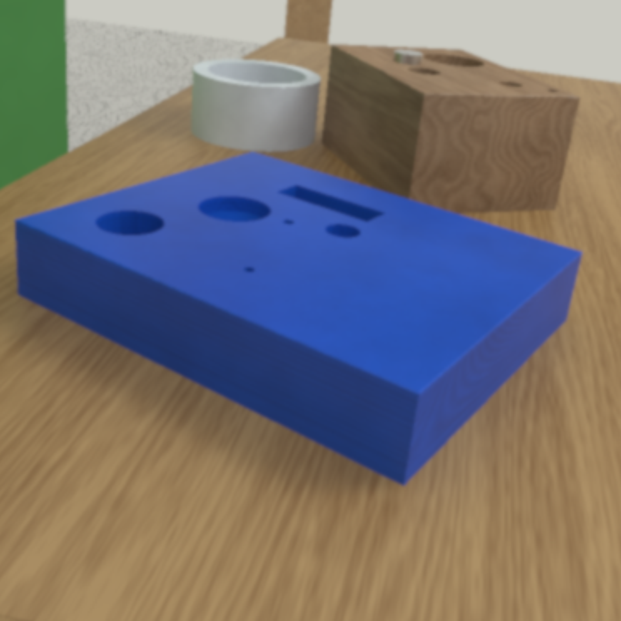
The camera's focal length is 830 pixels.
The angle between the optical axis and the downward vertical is 63°.
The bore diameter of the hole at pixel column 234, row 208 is 3.5 cm.
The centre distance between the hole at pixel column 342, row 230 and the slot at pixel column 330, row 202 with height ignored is 3.7 cm.
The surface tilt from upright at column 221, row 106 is 0°.
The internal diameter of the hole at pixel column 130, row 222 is 3.0 cm.
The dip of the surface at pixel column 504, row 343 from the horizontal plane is 90°.
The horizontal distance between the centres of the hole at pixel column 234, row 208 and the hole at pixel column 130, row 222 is 5.2 cm.
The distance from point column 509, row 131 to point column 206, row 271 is 26.4 cm.
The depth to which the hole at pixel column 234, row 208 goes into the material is 0.8 cm.
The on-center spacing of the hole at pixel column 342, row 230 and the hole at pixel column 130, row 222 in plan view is 9.6 cm.
